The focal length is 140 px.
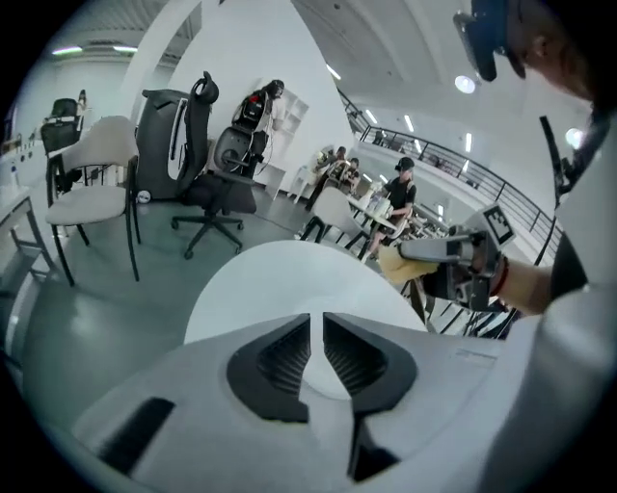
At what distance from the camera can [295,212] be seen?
244.4 centimetres

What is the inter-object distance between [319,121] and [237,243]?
2.66 metres

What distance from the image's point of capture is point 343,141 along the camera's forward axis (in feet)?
9.49

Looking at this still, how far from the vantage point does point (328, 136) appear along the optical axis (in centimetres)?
258.3

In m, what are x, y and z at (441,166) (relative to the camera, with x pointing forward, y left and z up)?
(3.154, -3.711, 2.261)

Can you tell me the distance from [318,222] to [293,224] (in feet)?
4.21

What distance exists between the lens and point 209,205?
792 mm

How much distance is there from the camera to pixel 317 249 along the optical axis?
1.181ft

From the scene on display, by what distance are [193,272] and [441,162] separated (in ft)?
18.66

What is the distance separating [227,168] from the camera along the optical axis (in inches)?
43.43

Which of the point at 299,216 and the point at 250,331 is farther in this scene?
the point at 299,216

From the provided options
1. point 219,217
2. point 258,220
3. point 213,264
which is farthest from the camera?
point 258,220

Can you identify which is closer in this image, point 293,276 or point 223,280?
point 223,280

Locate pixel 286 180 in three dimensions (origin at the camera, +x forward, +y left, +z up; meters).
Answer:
(2.721, 0.522, 1.241)

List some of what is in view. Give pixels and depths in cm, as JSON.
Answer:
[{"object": "scrubber", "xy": [397, 262], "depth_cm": 17.7}, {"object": "table", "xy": [280, 273], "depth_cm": 24.1}]

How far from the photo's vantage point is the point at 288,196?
9.669 ft

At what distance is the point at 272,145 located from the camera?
2.09 metres

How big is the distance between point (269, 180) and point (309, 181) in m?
0.78
